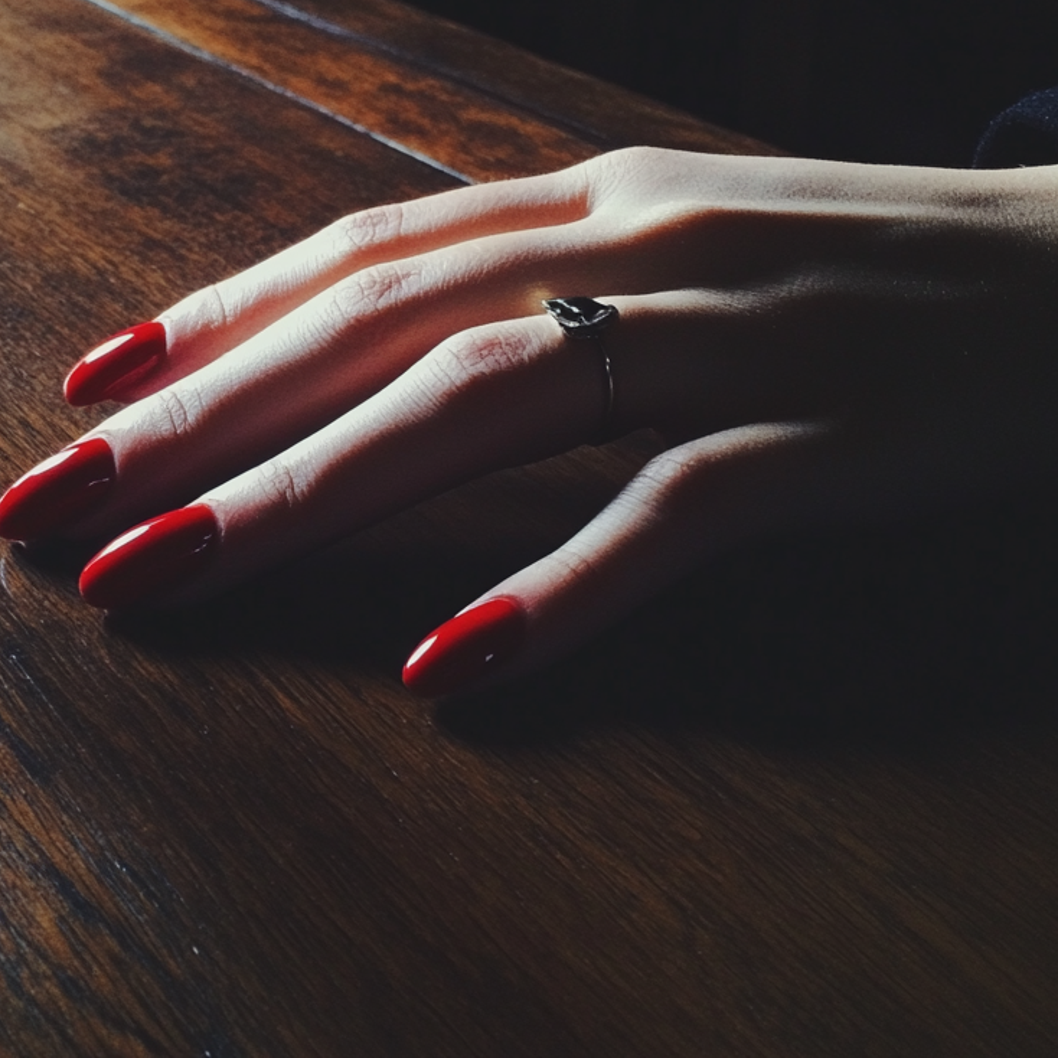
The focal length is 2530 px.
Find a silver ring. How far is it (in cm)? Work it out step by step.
Position in the image: (594, 330)
Opposite edges: (574, 296), (611, 436)
Size in the image = √((611 − 574)² + (436 − 296)²) = 145 px
Real size ≈ 1.9 cm
Depth = focal length × real size / size in the image = 2530 × 1.9 / 145 = 33.2 cm
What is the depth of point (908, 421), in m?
0.325
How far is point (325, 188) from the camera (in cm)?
43.1
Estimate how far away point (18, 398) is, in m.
0.353
